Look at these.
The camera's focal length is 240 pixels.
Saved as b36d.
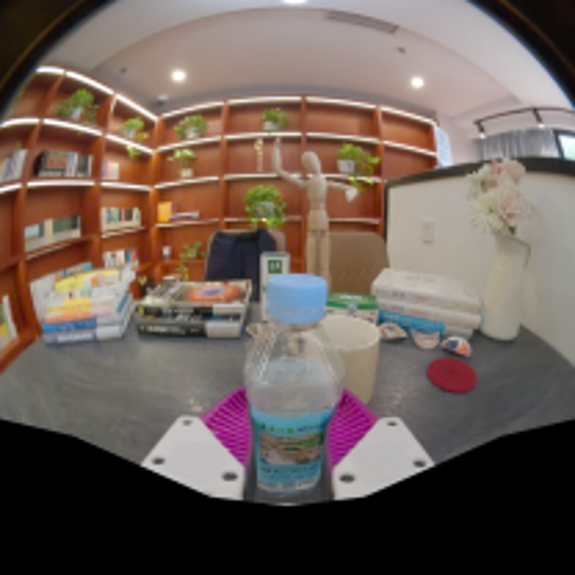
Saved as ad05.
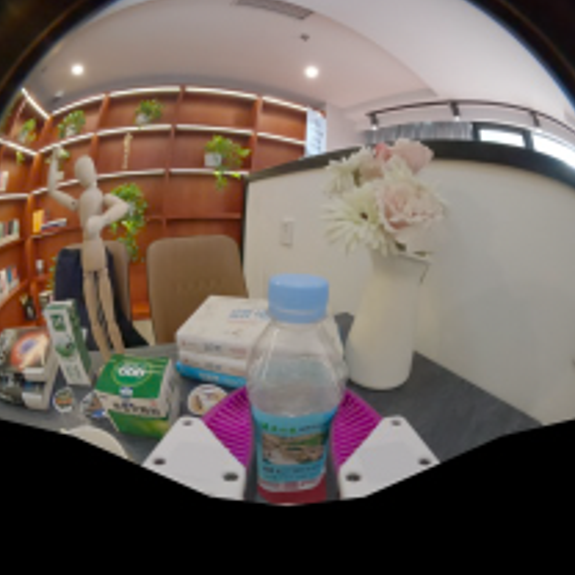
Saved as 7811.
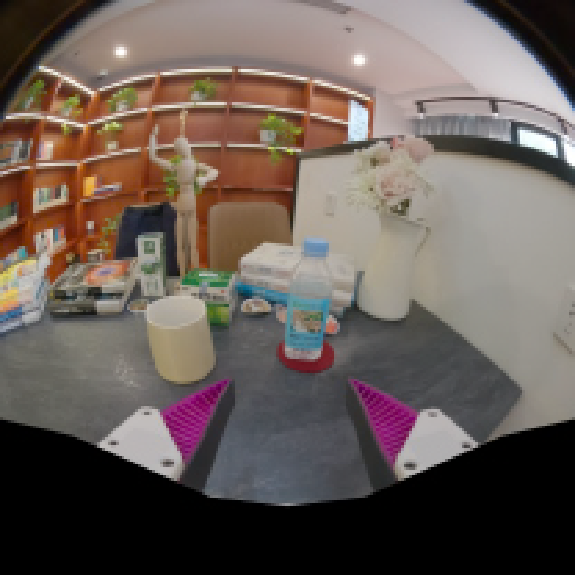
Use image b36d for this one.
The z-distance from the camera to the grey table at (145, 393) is 24.8 centimeters.
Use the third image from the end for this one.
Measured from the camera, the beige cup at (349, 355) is 21.2 centimeters away.
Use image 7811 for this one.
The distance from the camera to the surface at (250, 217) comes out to 106.1 centimeters.
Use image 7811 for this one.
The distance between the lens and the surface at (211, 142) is 191.2 centimeters.
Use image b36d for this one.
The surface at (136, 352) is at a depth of 34.2 centimeters.
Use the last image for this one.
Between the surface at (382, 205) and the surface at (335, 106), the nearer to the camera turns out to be the surface at (382, 205).
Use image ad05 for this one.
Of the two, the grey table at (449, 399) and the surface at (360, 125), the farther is the surface at (360, 125).
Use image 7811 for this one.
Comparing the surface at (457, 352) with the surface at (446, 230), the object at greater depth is the surface at (446, 230).
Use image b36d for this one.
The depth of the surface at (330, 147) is 215.3 centimeters.
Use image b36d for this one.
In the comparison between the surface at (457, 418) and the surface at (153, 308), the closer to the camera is the surface at (457, 418).
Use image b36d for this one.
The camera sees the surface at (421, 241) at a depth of 92.3 centimeters.
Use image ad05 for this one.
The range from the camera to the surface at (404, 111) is 185.4 centimeters.
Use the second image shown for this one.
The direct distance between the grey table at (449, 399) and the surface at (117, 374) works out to 46.2 centimeters.
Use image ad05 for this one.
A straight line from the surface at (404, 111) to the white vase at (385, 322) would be 275.1 centimeters long.
